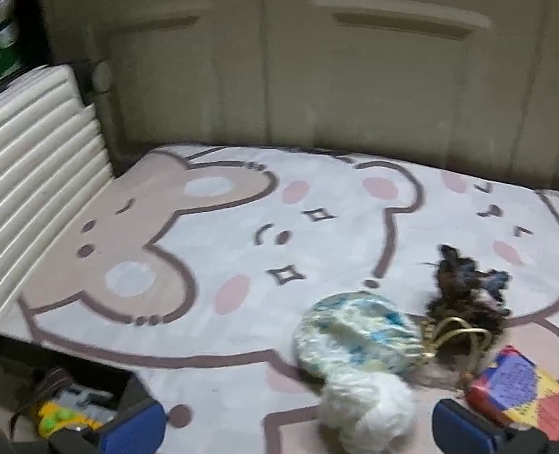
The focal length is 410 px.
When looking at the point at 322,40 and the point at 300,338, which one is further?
the point at 322,40

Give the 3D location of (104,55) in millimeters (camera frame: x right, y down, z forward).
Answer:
(-275, -283, 578)

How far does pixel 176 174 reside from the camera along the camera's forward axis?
562 mm

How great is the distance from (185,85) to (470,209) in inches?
17.09

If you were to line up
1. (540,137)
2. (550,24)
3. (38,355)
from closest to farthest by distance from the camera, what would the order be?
1. (38,355)
2. (550,24)
3. (540,137)

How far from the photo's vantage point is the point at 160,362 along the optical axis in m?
0.33

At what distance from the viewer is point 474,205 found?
1.553 feet

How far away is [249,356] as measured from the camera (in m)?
0.33

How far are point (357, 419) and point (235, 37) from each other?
489 millimetres

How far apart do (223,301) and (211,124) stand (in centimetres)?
33.8

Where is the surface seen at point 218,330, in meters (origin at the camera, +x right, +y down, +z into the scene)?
(-0.054, 0.089, 0.347)

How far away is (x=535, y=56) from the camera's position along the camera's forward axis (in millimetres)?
413

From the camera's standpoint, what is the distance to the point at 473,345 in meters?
0.28

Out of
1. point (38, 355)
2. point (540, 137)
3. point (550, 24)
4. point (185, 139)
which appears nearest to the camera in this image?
point (38, 355)

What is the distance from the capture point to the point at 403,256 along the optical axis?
40.5cm

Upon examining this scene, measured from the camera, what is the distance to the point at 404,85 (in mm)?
502

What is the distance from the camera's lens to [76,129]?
1.647 ft

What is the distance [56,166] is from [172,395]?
0.34 metres

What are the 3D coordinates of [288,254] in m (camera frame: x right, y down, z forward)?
(0.009, 0.027, 0.417)

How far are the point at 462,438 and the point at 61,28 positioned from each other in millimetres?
733

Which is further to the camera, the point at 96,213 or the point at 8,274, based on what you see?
the point at 96,213

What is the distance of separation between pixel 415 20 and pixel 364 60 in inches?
3.41

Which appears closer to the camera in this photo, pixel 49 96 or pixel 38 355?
pixel 38 355
